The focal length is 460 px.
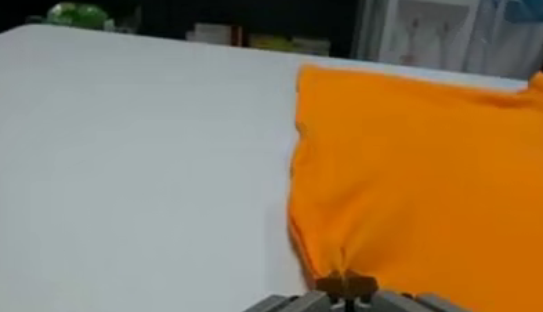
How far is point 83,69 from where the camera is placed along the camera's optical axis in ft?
1.82

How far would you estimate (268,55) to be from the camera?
66.4cm

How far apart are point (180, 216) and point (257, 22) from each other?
163.7cm

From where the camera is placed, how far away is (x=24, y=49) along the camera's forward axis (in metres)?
0.61

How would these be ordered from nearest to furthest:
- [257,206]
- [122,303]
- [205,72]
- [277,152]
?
[122,303] < [257,206] < [277,152] < [205,72]

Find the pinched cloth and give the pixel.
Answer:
[343, 268]

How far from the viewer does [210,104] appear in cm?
48.9

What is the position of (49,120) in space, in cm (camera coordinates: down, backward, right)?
(-3.1, -42.9, -19.6)

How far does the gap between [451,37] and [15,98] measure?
1.37m

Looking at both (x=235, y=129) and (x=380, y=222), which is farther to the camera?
(x=235, y=129)

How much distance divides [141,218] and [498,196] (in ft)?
0.88

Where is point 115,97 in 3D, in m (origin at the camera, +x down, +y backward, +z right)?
(-0.059, -0.486, -0.157)

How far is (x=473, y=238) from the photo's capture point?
29.8cm

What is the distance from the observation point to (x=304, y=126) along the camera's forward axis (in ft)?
1.42

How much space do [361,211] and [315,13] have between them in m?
1.62

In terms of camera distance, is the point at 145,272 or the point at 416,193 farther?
the point at 416,193

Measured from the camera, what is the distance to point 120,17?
186.7 centimetres

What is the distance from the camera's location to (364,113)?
473 millimetres
